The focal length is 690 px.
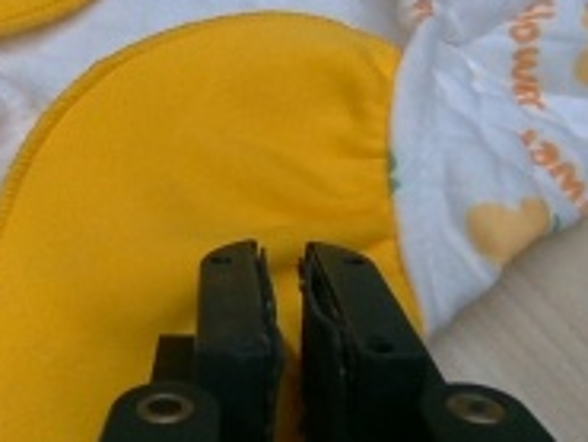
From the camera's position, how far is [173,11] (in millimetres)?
161

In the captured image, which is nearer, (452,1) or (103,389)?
(103,389)

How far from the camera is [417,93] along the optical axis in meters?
0.141

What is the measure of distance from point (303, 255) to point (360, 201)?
0.020 meters

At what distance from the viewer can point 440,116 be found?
0.141 meters

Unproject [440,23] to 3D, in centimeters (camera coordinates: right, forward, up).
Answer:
(3.1, 15.7, 4.3)

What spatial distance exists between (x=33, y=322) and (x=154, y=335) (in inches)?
0.68

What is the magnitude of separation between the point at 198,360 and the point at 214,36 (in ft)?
0.280

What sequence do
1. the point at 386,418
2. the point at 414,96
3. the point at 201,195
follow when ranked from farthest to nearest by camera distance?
the point at 414,96, the point at 201,195, the point at 386,418

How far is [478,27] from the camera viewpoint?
16.2cm

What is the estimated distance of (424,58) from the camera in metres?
0.147

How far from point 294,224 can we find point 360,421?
44mm

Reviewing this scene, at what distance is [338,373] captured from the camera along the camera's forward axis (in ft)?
0.248

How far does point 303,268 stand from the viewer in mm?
98

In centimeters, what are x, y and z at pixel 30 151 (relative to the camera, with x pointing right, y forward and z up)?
(-4.7, 12.0, 1.3)

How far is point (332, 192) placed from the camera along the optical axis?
116 mm

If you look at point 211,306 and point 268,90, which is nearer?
point 211,306

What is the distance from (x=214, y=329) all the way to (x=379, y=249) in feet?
0.175

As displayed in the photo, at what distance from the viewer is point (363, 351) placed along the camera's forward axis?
0.073 m

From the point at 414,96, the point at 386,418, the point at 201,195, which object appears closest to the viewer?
the point at 386,418

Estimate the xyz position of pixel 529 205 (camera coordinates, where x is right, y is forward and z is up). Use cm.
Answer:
(4.3, 13.3, 0.3)

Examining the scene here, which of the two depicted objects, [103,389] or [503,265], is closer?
[103,389]

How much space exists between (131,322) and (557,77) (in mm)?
111
